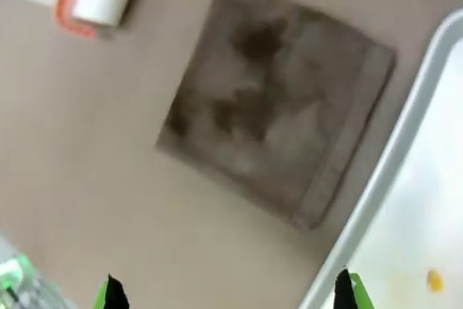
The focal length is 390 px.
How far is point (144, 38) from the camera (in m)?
0.373
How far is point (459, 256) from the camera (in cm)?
25.9
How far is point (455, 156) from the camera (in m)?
0.257
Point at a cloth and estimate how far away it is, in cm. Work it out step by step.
Location: (274, 119)
Opposite edges: (234, 182), (313, 10)
Size in pixels = sqrt((313 - 234)^2 + (182 - 10)^2) = 189 px
Actual size ≈ 15.7 cm
Depth = focal length * actual size / size in pixels = 390 * 15.7 / 189 = 32.4 cm
